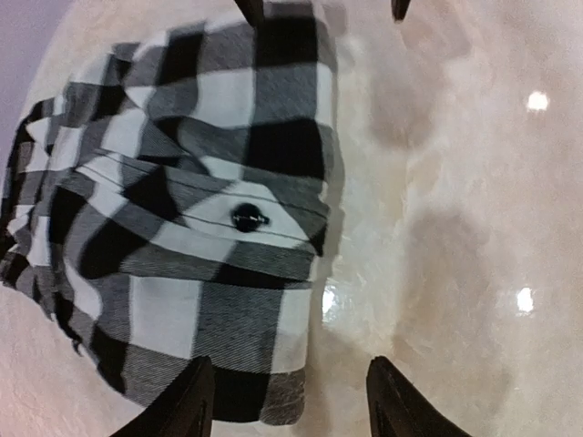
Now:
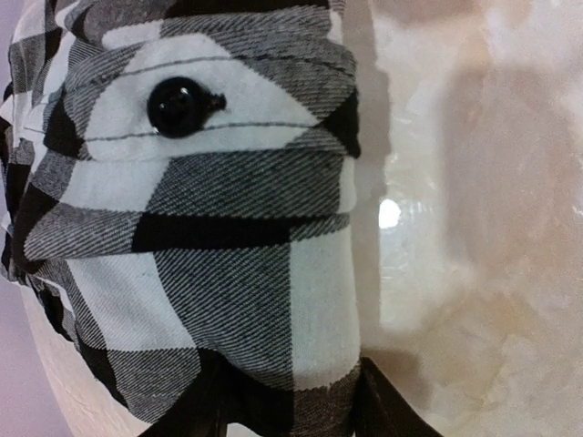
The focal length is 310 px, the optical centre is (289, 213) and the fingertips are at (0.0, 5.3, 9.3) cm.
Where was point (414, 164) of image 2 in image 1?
[350, 262]
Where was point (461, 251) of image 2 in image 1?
[369, 311]
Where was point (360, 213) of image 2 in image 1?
[317, 283]
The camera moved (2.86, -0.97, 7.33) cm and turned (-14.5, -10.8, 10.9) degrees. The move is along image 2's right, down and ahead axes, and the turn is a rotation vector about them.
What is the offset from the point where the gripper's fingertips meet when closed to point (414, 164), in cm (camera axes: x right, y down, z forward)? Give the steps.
Same point in image 1: (350, 262)
Lens distortion: small
Without the rotation = (350, 262) rotated by (14.5, 10.8, -10.9) degrees = (415, 165)
Shift in x = 415 - 414 = 1 px, too small to triangulate
Depth ≈ 8.3 cm
Right of the camera ≈ 3.6 cm
Down from the camera ≈ -1.4 cm
From the fingertips = (right, down, depth) - fingertips = (3.6, -1.4, 8.3) - (0.0, 5.3, 9.3) = (3.6, -6.7, -1.0) cm
Would the fingertips close on that exact spot? no
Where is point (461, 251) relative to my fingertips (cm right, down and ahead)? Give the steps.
Same point in image 1: (369, 311)
Lens distortion: too large to triangulate
Depth ≈ 7.8 cm
Right of the camera ≈ 4.9 cm
Down from the camera ≈ 1.1 cm
From the fingertips = (right, down, depth) - fingertips = (4.9, 1.1, 7.8) - (0.0, 5.3, 9.3) = (4.9, -4.2, -1.5) cm
Would the fingertips close on that exact spot? no
